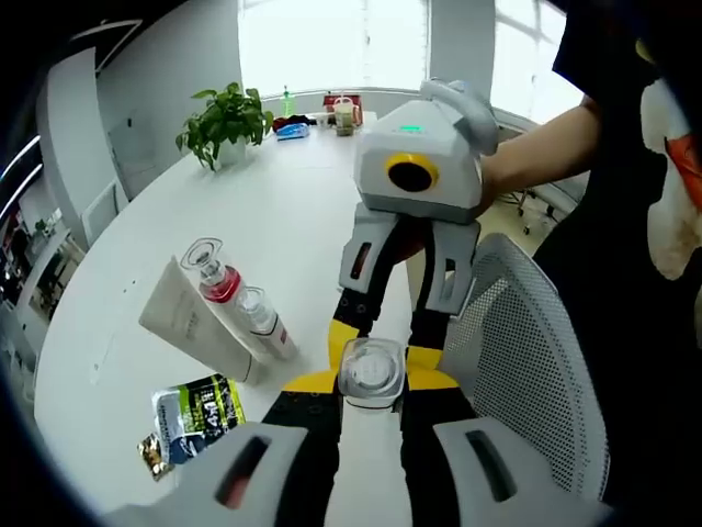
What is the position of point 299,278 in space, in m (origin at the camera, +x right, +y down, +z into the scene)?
(-0.090, 0.023, 0.367)

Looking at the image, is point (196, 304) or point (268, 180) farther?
point (268, 180)

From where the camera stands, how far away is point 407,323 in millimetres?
308

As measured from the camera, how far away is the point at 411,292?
0.351 metres

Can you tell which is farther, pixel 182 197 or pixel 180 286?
pixel 182 197

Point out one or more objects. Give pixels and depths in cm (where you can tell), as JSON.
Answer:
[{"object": "potted plant", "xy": [225, 120], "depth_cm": 59.1}, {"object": "small clear bottle", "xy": [261, 318]}, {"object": "leaning white tube", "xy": [192, 321], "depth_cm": 14.8}, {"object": "red-collared pump bottle", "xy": [219, 283], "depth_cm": 18.8}, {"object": "green sachet", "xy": [197, 412], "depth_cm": 20.1}]

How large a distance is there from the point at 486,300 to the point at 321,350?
8.29 inches

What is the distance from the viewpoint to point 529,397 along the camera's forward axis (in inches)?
5.92

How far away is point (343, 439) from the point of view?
0.203 m

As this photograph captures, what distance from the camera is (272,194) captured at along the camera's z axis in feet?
1.846

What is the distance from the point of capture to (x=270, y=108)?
5.837 ft

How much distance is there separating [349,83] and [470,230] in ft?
7.512

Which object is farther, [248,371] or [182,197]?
[182,197]

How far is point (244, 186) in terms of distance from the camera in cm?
61.6

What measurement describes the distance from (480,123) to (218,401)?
366 millimetres

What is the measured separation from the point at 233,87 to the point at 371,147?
0.972 metres

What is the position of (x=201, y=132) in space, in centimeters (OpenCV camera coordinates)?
(-55.7, -47.4, 59.8)

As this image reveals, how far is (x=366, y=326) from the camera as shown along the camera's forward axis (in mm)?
146
